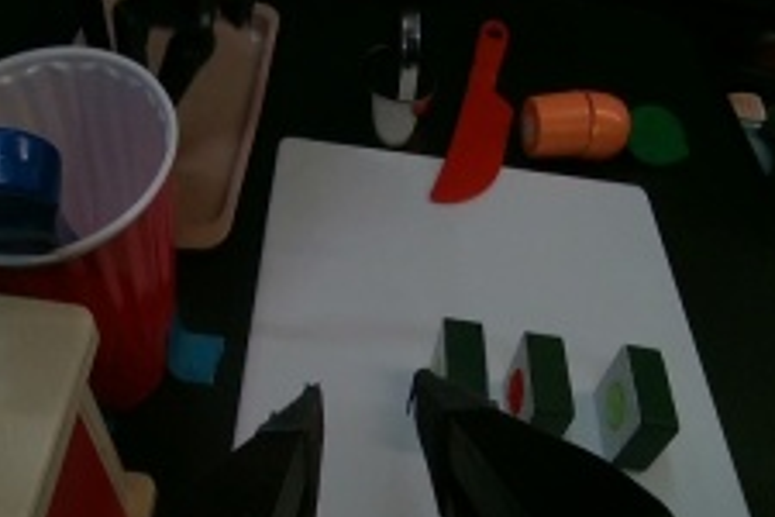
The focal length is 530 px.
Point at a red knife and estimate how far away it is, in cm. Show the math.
Location: (470, 115)
Endpoints: (459, 109), (512, 125)
Size in pixels = √((512 - 459)² + (125 - 109)²) = 55 px
True size ≈ 4.1 cm
Depth = focal length · true size / size in pixels = 530 · 4.1 / 55 = 39.5 cm
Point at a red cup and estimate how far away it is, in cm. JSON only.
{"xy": [118, 301], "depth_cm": 21.2}
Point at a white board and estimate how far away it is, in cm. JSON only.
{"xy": [435, 253], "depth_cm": 33.8}
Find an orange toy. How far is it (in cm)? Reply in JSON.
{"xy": [573, 118], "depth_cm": 37.2}
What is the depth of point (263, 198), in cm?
35.0
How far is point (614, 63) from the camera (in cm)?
47.0
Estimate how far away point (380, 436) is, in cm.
27.4
